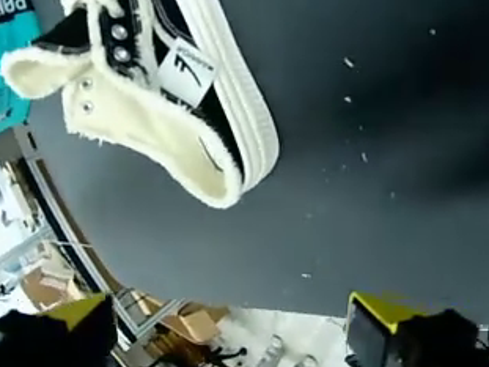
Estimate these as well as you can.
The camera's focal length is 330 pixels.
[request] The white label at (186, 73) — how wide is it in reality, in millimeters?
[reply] 33 millimeters
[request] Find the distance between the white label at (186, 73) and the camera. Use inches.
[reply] 7.9 inches
